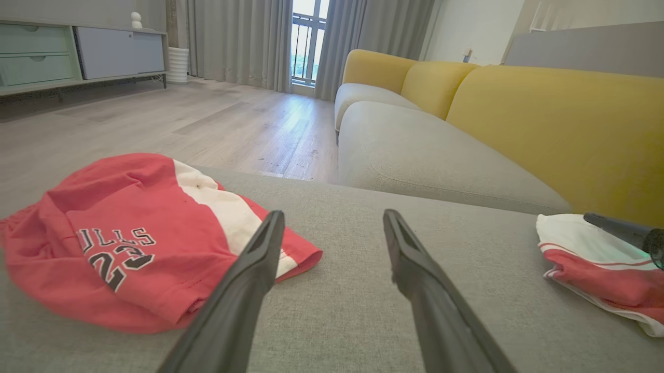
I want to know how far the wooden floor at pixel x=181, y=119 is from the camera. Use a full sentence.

Relative to the camera, the wooden floor at pixel x=181, y=119 sits at a depth of 1.69 m.

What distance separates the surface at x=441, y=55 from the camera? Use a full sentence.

The picture puts the surface at x=441, y=55 at a depth of 2.51 m.

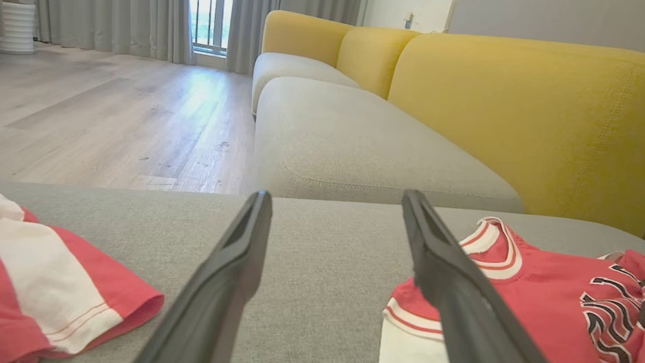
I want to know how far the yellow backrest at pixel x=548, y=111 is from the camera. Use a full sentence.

Relative to the camera, the yellow backrest at pixel x=548, y=111 sits at a depth of 0.73 m.

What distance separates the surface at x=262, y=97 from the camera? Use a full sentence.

The picture puts the surface at x=262, y=97 at a depth of 1.30 m.

